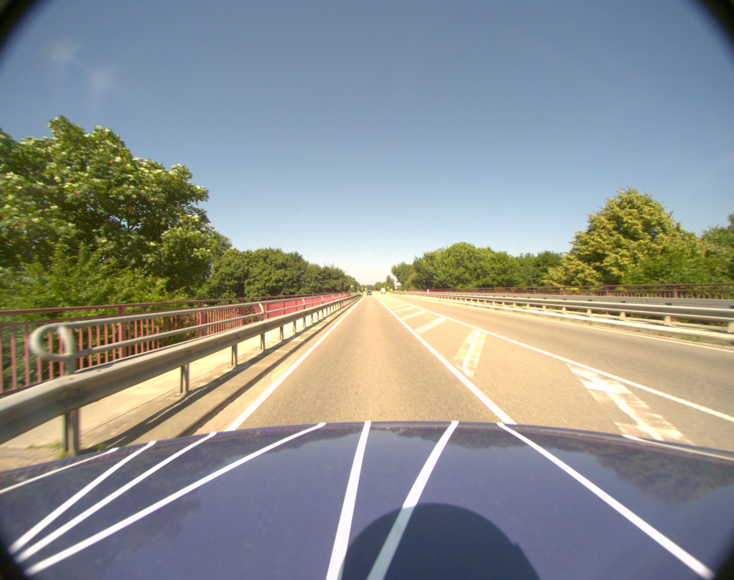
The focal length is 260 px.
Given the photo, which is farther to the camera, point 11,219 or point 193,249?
point 193,249

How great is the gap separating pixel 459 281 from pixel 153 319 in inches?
2332

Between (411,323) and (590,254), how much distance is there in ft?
38.3

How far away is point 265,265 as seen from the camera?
45993 mm

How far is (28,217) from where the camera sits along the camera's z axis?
5.38 m

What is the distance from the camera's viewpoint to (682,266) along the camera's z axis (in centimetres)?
1043

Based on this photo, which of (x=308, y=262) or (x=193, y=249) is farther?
(x=308, y=262)

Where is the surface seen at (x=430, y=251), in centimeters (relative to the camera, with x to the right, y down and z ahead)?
(1348, -895, 5563)

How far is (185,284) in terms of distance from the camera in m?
10.7

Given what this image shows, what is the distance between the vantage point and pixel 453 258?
57.0 metres

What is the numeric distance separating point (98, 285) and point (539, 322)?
46.8 feet

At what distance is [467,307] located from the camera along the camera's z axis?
20.1 metres

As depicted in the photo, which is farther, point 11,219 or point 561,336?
point 561,336

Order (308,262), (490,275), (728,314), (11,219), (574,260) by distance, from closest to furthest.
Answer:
(11,219) < (728,314) < (574,260) < (308,262) < (490,275)

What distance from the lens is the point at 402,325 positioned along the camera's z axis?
1194 cm

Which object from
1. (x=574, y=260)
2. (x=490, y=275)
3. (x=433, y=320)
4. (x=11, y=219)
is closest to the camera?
(x=11, y=219)

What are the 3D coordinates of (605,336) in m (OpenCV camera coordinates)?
(7.17, 1.33, 7.81)

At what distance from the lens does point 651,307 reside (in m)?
8.73

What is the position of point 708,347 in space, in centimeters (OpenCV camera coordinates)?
(790, 128, 599)

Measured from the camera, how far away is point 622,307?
864 cm

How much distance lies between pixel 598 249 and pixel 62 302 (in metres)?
21.6

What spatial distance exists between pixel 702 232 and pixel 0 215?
113 ft

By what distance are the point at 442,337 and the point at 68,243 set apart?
394 inches
